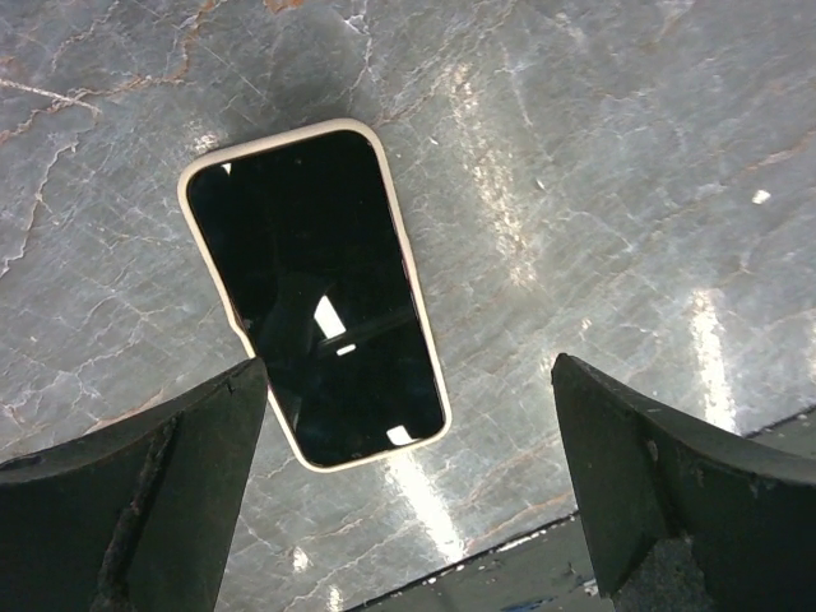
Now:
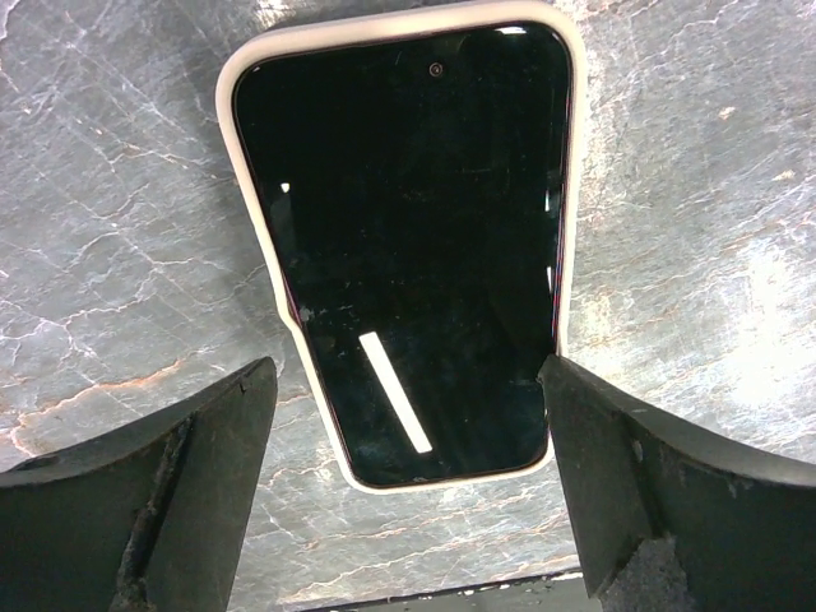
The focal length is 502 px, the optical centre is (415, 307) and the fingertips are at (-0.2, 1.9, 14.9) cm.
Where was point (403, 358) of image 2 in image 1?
[318, 349]
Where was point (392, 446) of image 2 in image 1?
[328, 425]
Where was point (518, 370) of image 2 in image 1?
[403, 350]
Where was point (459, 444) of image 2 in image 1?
[378, 418]
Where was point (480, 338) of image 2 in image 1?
[368, 328]
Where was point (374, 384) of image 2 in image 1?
[303, 373]
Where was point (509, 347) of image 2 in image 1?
[393, 333]
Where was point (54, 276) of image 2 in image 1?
[70, 335]
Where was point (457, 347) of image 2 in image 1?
[354, 337]
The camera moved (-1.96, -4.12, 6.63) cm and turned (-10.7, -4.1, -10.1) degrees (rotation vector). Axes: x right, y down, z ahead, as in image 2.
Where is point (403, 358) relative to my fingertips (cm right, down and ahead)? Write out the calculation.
Same point in image 1: (318, 349)
Lens distortion: small
Corrected for the turn = (318, 349) rotated by (10.7, 4.1, 10.1) degrees = (357, 241)
Shift in y = 241 - 358 = -117 px
Pixels from centre = 241 - 307 = -66 px
Depth = (focal length * move down - pixels from centre * move ahead) / shift = (502 * (-4.12) - (-66) * 6.63) / (-117) = (-2068.24 - (-437.58)) / (-117) = -1630.66 / (-117) = 13.9 cm
Right of the camera = (x - centre x) * depth / focal length = (403 - 415) * 13.9 / 502 = -0.3 cm
Down from the camera = (y - centre y) * depth / focal length = (358 - 307) * 13.9 / 502 = 1.4 cm
Offset = (right, down, depth) - fingertips = (-0.3, 1.4, 13.9) - (-0.2, 1.9, 14.9) = (-0.1, -0.5, -1.0) cm
Between the fingers? maybe
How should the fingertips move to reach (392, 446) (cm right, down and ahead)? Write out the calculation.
Same point in image 1: (328, 425)
Lens distortion: small
Corrected for the turn = (328, 425) rotated by (10.7, 4.1, 10.1) degrees = (356, 316)
Shift in y = 316 - 446 = -130 px
Pixels from centre = 316 - 307 = 9 px
Depth = (focal length * move down - pixels from centre * move ahead) / shift = (502 * (-4.12) - 9 * 6.63) / (-130) = (-2068.24 - 59.67) / (-130) = -2127.91 / (-130) = 16.4 cm
Right of the camera = (x - centre x) * depth / focal length = (392 - 415) * 16.4 / 502 = -0.8 cm
Down from the camera = (y - centre y) * depth / focal length = (446 - 307) * 16.4 / 502 = 4.5 cm
Offset = (right, down, depth) - fingertips = (-0.8, 4.5, 16.4) - (-0.2, 1.9, 14.9) = (-0.6, 2.6, 1.5) cm
Between the fingers? no
